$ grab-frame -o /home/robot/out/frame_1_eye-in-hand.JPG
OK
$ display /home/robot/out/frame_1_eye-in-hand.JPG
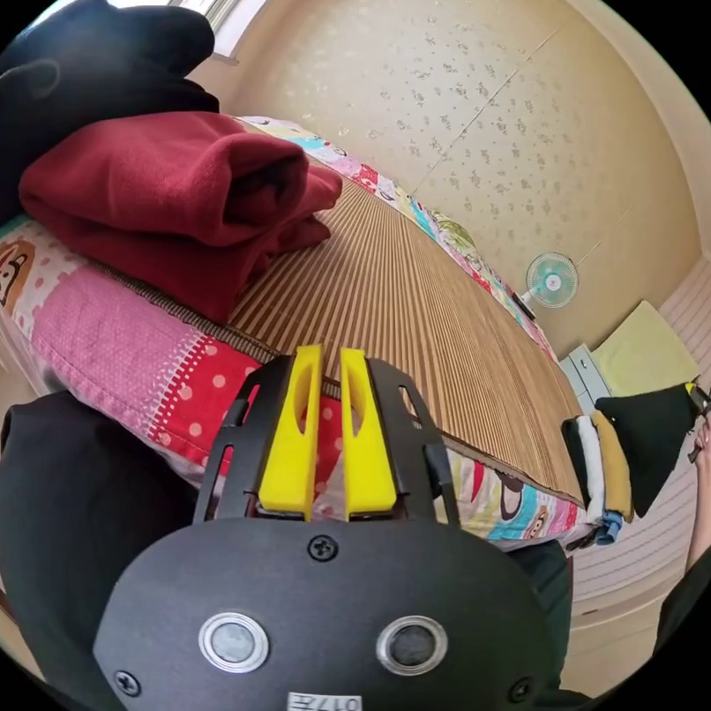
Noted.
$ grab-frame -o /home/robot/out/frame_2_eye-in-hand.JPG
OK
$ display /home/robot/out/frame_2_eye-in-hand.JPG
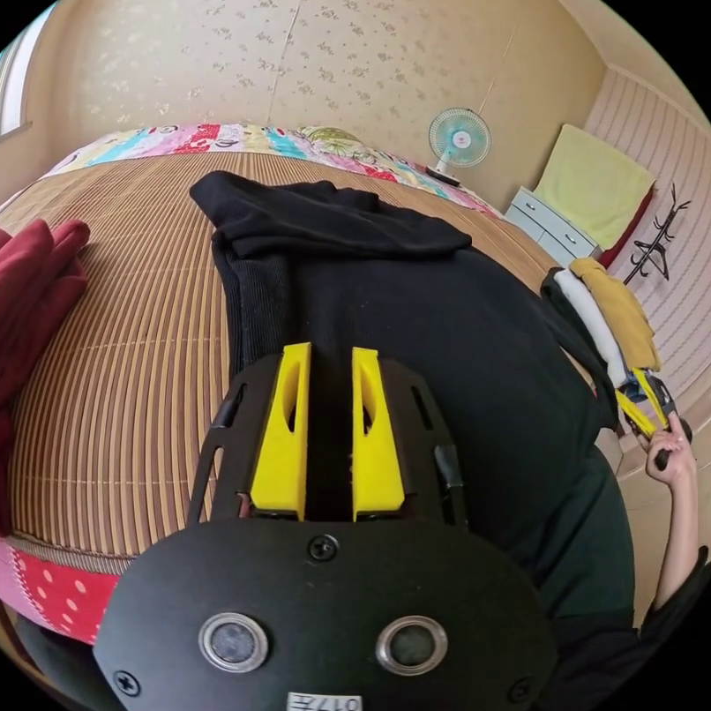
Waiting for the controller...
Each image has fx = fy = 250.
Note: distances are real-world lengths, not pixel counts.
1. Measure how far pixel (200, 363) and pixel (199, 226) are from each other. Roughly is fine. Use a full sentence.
Going straight from pixel (200, 363) to pixel (199, 226) covers 27 cm.
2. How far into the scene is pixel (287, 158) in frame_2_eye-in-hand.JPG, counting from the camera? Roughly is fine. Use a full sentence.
Pixel (287, 158) in frame_2_eye-in-hand.JPG appears at a camera distance of 72 cm.
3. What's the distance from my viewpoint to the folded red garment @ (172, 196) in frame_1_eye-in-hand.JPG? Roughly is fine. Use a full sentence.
Looking through the camera, the folded red garment @ (172, 196) in frame_1_eye-in-hand.JPG is about 11 cm away.
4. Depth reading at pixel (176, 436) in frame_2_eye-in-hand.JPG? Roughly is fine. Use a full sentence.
Pixel (176, 436) in frame_2_eye-in-hand.JPG is at a depth of 14 cm.
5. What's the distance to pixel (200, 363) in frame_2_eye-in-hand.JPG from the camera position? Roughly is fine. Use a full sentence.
Along the camera's viewing axis, pixel (200, 363) in frame_2_eye-in-hand.JPG is 18 cm out.
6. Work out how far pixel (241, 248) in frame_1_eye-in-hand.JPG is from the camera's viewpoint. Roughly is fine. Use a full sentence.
Pixel (241, 248) in frame_1_eye-in-hand.JPG lies at roughly 19 cm from the camera.
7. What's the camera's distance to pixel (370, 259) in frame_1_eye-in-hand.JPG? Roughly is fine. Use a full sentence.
The camera is separated from pixel (370, 259) in frame_1_eye-in-hand.JPG by 48 cm.
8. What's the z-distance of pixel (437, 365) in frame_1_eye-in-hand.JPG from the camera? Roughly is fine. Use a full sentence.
The estimated depth of pixel (437, 365) in frame_1_eye-in-hand.JPG from the camera is 38 cm.
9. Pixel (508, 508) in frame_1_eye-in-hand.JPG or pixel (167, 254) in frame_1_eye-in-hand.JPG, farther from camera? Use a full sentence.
Between pixel (508, 508) in frame_1_eye-in-hand.JPG and pixel (167, 254) in frame_1_eye-in-hand.JPG, the one lying at greater depth is pixel (508, 508) in frame_1_eye-in-hand.JPG.
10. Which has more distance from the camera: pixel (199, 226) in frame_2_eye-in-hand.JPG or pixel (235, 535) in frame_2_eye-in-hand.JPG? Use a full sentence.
Between pixel (235, 535) in frame_2_eye-in-hand.JPG and pixel (199, 226) in frame_2_eye-in-hand.JPG, the object deeper in the scene is pixel (199, 226) in frame_2_eye-in-hand.JPG.
